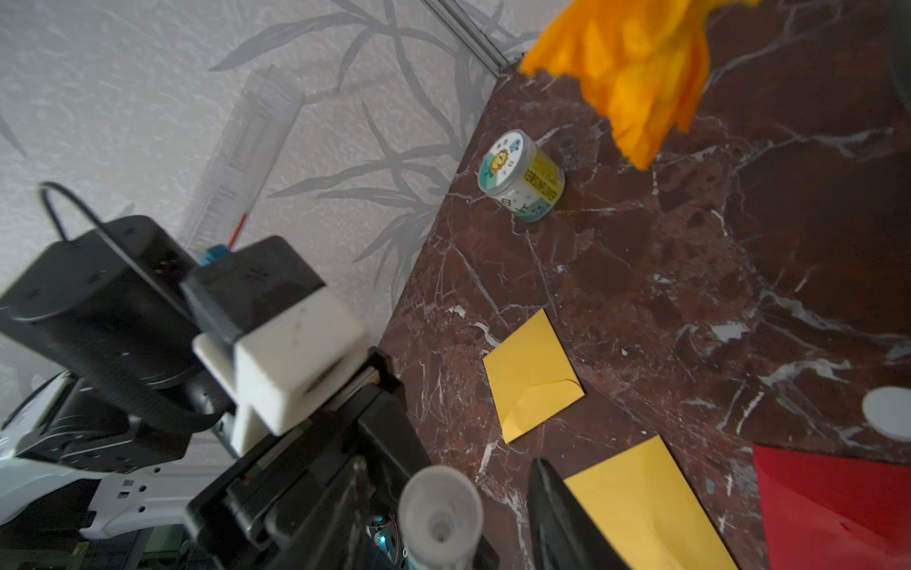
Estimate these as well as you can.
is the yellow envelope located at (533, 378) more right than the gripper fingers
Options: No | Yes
Yes

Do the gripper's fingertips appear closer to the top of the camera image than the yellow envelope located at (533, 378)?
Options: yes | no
no

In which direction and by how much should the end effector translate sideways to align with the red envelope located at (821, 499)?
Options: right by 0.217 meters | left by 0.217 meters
right by 0.217 meters

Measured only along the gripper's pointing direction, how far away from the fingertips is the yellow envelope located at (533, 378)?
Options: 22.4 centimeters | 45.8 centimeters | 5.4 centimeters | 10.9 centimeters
22.4 centimeters

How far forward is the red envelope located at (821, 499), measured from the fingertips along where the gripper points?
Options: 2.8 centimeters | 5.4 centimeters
5.4 centimeters

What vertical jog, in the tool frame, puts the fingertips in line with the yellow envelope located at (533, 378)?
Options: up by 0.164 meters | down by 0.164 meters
down by 0.164 meters

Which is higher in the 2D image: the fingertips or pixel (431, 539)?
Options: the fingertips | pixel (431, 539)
the fingertips

